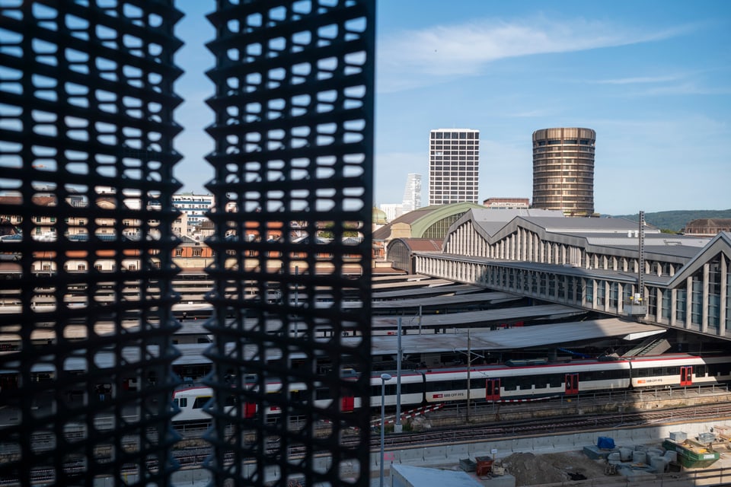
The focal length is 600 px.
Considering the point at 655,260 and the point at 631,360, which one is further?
the point at 655,260

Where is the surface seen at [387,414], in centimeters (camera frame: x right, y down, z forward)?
(100, 791, 2767)

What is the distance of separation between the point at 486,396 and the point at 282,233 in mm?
22457

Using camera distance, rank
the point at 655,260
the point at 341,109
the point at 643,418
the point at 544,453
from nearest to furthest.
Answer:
the point at 341,109 → the point at 544,453 → the point at 643,418 → the point at 655,260

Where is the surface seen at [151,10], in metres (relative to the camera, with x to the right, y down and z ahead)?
(-2.86, -3.12, 8.00)

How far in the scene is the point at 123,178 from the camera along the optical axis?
26.0 feet

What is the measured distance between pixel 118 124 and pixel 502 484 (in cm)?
1716

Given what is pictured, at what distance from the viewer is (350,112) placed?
290 inches

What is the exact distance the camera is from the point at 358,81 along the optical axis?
7320 mm

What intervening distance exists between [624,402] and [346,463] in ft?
51.9

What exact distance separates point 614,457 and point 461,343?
11816mm

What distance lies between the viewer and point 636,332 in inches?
1321

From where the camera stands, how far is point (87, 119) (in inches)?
299

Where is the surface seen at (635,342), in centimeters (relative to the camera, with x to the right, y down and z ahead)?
(1687, 616, 3741)

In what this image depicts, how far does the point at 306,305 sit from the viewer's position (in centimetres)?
816

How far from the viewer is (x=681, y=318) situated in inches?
1249

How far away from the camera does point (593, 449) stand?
22.8 meters

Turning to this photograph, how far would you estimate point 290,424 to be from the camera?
2556 centimetres

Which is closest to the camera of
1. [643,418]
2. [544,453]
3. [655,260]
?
[544,453]

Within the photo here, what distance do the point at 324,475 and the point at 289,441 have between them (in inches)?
35.4

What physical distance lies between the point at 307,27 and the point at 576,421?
79.4 ft

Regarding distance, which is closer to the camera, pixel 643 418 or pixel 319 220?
pixel 319 220
